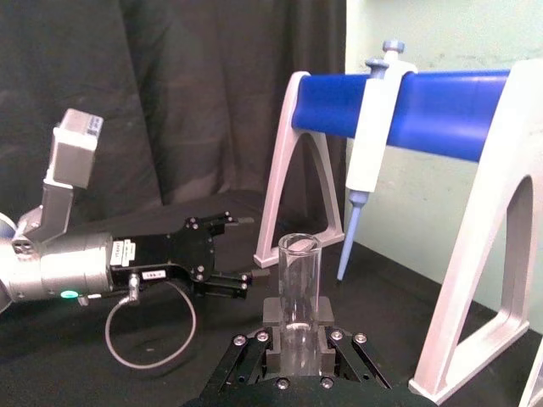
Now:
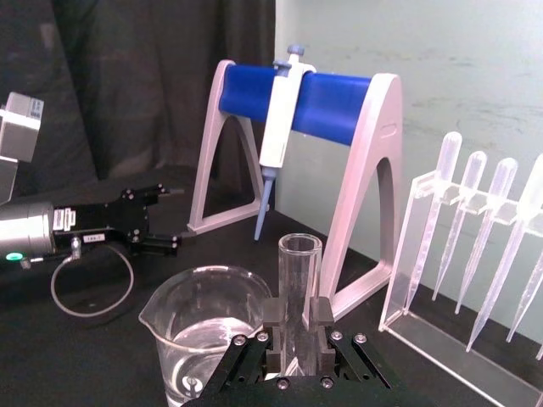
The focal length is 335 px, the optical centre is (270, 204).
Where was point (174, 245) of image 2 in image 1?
[244, 286]
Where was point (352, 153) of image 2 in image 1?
[482, 168]
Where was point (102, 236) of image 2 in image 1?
[162, 273]
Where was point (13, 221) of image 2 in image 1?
[70, 254]
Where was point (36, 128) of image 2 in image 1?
[92, 148]
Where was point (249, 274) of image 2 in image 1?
hidden
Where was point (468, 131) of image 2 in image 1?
out of view
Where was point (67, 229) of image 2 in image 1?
[125, 264]
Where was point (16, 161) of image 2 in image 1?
[71, 187]
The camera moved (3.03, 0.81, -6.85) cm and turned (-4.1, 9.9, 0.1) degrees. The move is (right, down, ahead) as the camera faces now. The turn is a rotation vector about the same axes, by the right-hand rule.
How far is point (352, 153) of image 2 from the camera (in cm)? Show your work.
Match in image 1: (482, 168)
Lens distortion: small
With the camera's turn undone = (482, 168) rotated by (4.1, -9.9, -0.1) degrees = (410, 147)
Disparity in x = 410 - 352 = 58 px
Pixels from centre = 410 - 270 = 140 px
Depth = (focal length * move right - pixels from centre * move ahead) / disparity = (335 * 3.03 - 140 * (-6.85)) / 58 = (1015.05 - (-959)) / 58 = 1974.05 / 58 = 34.0 cm
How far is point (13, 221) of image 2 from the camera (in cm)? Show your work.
Match in image 1: (70, 254)
Lens distortion: small
With the camera's turn undone = (70, 254) rotated by (4.1, -9.9, -0.1) degrees = (-16, 235)
Disparity in x = -16 - 13 = -29 px
Pixels from centre = -16 - 270 = -286 px
Depth = (focal length * move right - pixels from centre * move ahead) / disparity = (335 * 3.03 - (-286) * (-6.85)) / (-29) = (1015.05 - 1959.1) / (-29) = -944.05 / (-29) = 32.6 cm
